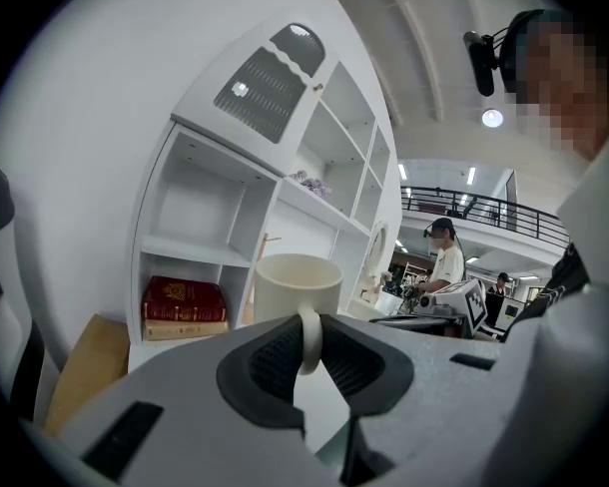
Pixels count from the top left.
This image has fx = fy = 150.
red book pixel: (x=185, y=299)
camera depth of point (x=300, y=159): 68.8 centimetres.
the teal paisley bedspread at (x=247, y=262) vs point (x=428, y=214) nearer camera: Not in the image.
